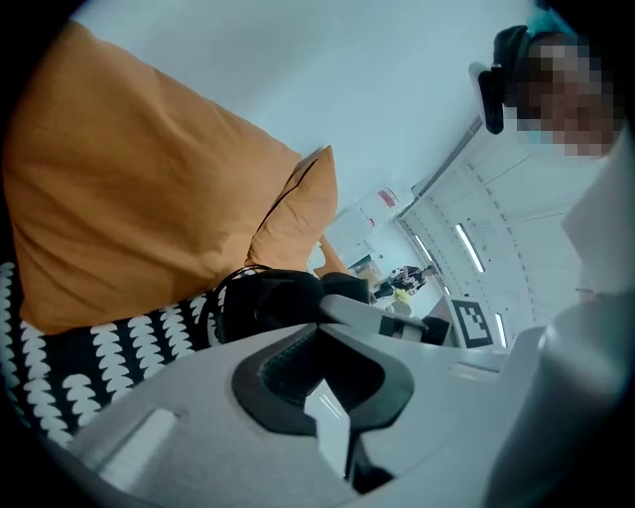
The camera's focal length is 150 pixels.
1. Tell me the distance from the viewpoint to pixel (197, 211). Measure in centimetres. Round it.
Approximately 19 centimetres.
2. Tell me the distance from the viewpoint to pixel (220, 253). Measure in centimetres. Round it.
Approximately 29 centimetres.
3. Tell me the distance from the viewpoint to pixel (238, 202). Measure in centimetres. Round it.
Approximately 25 centimetres.
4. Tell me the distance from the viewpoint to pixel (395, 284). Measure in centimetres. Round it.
Approximately 286 centimetres.
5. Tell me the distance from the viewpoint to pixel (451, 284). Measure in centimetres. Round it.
Approximately 441 centimetres.
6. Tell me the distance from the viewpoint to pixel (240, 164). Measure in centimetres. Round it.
Approximately 20 centimetres.
